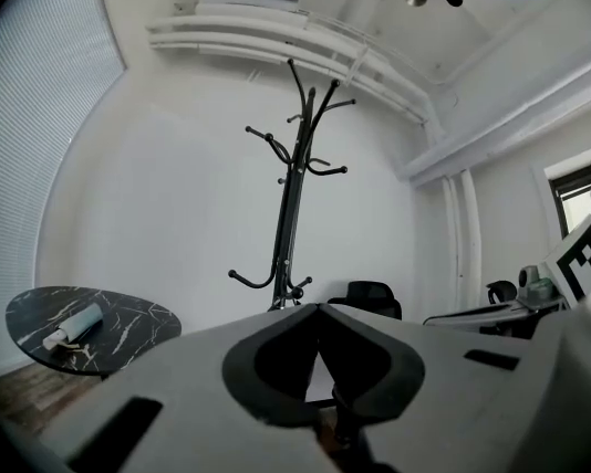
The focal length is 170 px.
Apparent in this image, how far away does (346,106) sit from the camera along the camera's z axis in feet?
4.452

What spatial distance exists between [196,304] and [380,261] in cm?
130.1

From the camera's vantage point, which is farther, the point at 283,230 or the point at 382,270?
the point at 382,270

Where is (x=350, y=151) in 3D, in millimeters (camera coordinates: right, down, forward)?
(461, -730, 1275)

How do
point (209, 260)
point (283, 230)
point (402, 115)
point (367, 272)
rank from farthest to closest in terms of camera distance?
point (402, 115) > point (367, 272) > point (209, 260) > point (283, 230)

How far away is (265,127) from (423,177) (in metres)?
1.524

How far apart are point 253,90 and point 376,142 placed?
128.1 centimetres

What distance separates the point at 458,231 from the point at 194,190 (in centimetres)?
199.9

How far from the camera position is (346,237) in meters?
1.169

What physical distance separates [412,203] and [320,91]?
1.493 meters

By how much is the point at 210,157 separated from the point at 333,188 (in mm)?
919

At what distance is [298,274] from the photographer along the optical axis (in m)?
1.062

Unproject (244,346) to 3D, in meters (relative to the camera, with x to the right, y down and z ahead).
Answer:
(-0.022, 0.045, 0.062)

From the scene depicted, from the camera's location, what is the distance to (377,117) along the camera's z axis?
1411 mm

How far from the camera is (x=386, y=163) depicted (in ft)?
4.437

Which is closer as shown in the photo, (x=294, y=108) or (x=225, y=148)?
(x=225, y=148)

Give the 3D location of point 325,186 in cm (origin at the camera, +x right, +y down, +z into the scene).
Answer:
(22.2, -37.5, 118.5)

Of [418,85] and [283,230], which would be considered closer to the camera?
[283,230]

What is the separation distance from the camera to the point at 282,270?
0.391m

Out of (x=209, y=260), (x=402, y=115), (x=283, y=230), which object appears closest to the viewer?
(x=283, y=230)

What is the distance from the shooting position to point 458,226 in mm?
990

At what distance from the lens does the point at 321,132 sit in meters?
1.248

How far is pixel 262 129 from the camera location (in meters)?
1.161
